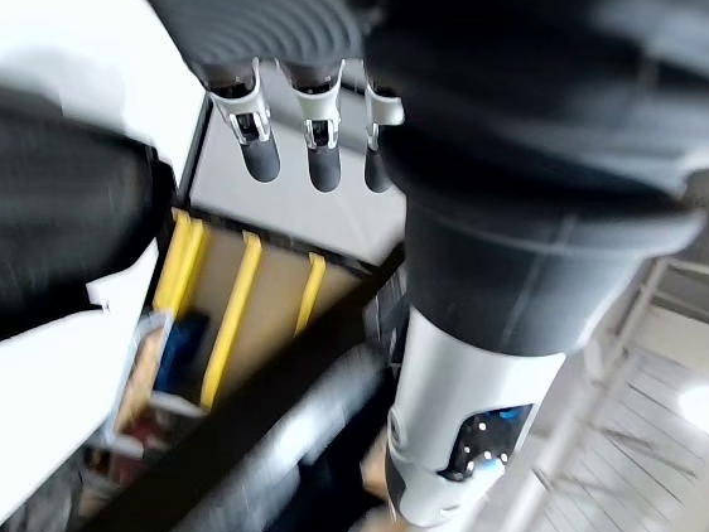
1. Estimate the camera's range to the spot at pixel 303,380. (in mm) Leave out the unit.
115
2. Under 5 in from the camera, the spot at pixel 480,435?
yes
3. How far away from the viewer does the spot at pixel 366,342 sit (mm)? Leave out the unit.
127
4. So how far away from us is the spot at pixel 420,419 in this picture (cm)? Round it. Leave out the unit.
9
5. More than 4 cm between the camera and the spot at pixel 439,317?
yes
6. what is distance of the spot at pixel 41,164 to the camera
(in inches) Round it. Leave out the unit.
7
